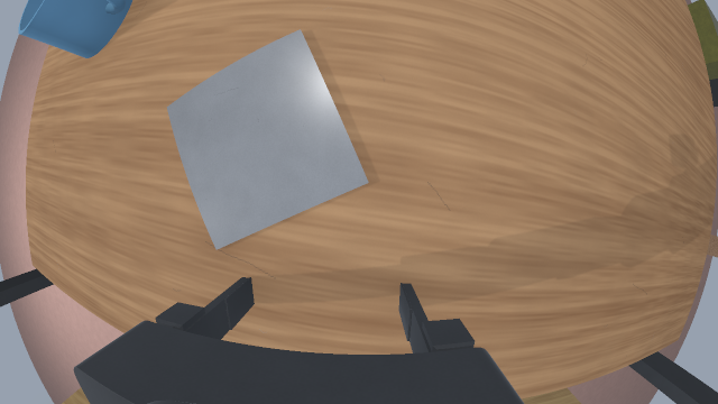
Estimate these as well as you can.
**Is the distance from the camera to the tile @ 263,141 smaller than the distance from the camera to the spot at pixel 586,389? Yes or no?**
yes

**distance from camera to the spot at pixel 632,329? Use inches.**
5.8 inches

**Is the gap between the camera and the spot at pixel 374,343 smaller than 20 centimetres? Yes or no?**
yes

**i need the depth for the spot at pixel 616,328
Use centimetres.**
14.6 centimetres

